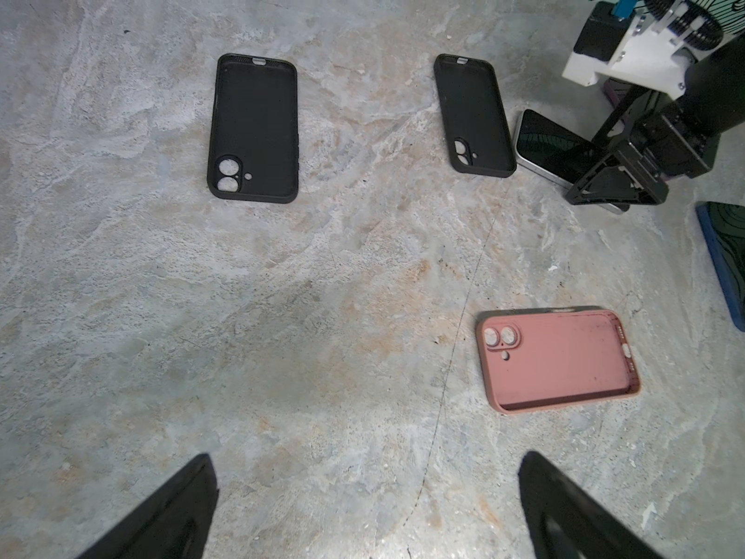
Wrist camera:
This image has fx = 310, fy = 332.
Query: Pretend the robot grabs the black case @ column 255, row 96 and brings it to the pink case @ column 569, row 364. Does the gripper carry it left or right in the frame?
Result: right
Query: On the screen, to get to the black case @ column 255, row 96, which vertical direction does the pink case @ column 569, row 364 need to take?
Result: up
